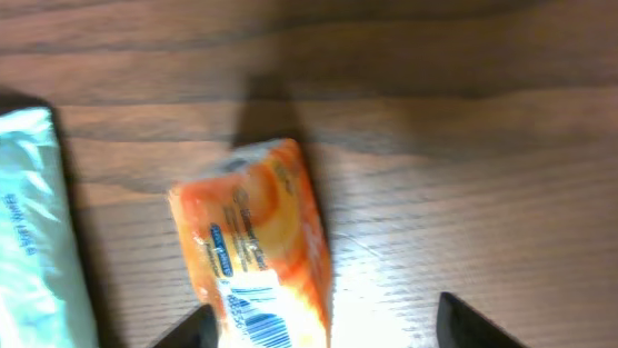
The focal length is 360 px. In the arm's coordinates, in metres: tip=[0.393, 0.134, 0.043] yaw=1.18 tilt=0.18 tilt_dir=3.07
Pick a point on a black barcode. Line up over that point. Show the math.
Black barcode: at (266, 326)
Where the gripper would land: (318, 320)
Offset right in the image ≈ -0.013 m
Offset up in the image ≈ 0.001 m
Image right, in the arm's axes = (cos(yaw), sin(yaw)) = (cos(1.18), sin(1.18)) = (0.381, 0.925)
Image up, in the arm's axes = (-sin(yaw), cos(yaw)) = (-0.925, 0.381)
Move = offset right × image right + offset up × image up = -0.013 × (0.381, 0.925) + 0.001 × (-0.925, 0.381) = (-0.006, -0.012) m
Target = tip + move = (0.393, 0.134) + (-0.006, -0.012) = (0.387, 0.122) m
Length of the move = √((-0.006)² + (-0.012)²) = 0.013 m
Already lined up (within 0.02 m)? 0.013 < 0.02, so yes
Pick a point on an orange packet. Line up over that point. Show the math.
Orange packet: at (246, 212)
Where the gripper would land: (318, 320)
Offset right in the image ≈ -0.017 m
Offset up in the image ≈ 0.032 m
Image right, in the arm's axes = (cos(yaw), sin(yaw)) = (cos(1.18), sin(1.18)) = (0.381, 0.925)
Image up, in the arm's axes = (-sin(yaw), cos(yaw)) = (-0.925, 0.381)
Move = offset right × image right + offset up × image up = -0.017 × (0.381, 0.925) + 0.032 × (-0.925, 0.381) = (-0.036, -0.004) m
Target = tip + move = (0.393, 0.134) + (-0.036, -0.004) = (0.357, 0.130) m
Length of the move = √((-0.036)² + (-0.004)²) = 0.036 m
Already lined up (within 0.02 m)? 0.036 ≥ 0.02, so no
